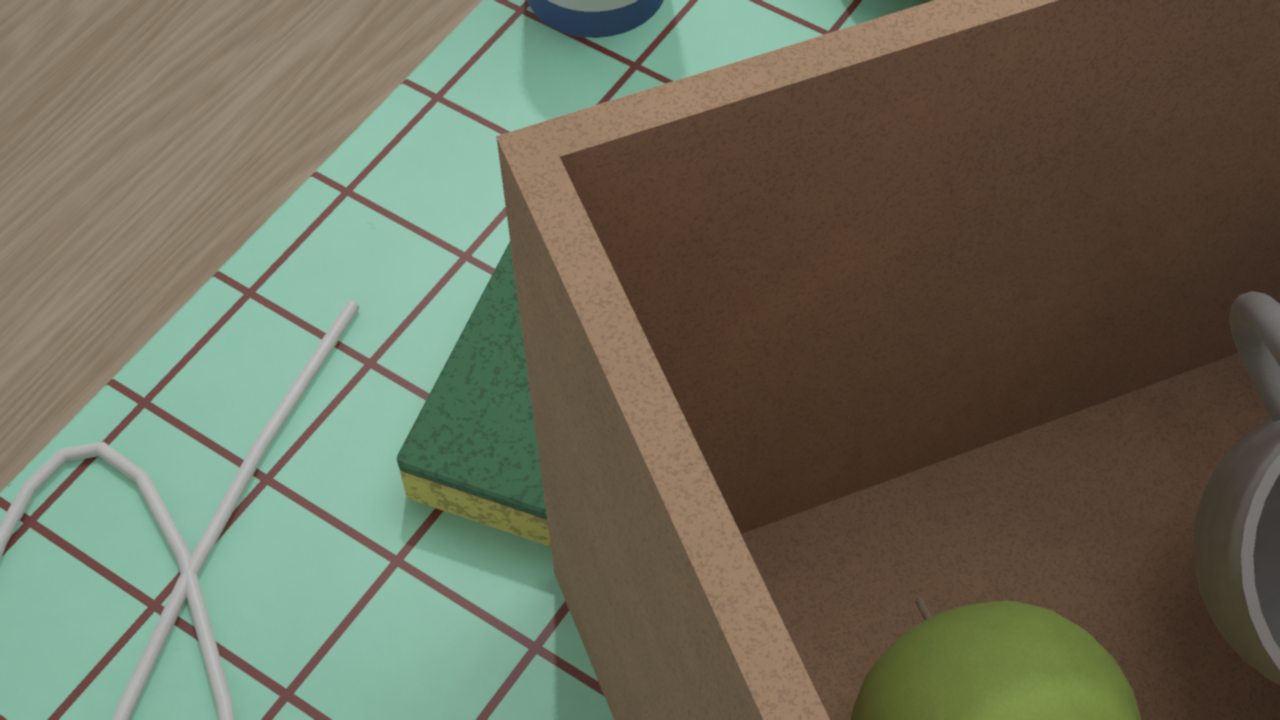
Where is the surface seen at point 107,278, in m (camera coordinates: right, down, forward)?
(-0.452, -0.069, 1.490)

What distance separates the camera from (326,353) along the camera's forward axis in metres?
0.624

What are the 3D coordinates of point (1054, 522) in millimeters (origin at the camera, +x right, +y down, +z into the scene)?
(138, 54, 582)

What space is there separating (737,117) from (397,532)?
0.787 feet

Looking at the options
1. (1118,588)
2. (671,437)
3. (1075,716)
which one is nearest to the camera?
(671,437)

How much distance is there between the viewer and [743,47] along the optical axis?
0.706 meters

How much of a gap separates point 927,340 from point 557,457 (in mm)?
123

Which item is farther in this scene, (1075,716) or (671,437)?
(1075,716)

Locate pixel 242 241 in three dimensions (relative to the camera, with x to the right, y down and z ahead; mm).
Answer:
(-342, -102, 1509)

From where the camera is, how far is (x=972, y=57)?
420mm

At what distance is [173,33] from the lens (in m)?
1.645

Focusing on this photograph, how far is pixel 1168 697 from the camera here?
54.8cm

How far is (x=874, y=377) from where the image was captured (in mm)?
530

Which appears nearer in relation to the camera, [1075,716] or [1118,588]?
[1075,716]

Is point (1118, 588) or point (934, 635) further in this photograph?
point (1118, 588)

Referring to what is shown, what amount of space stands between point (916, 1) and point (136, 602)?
1.266 feet

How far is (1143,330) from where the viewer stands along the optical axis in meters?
0.574

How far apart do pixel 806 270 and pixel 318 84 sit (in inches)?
47.66

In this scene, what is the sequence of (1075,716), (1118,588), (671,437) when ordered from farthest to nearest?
1. (1118,588)
2. (1075,716)
3. (671,437)

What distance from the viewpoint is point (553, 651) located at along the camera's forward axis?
0.563m

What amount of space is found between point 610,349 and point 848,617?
0.231m

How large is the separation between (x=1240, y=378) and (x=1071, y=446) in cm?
6.8

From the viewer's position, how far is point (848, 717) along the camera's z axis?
546 mm
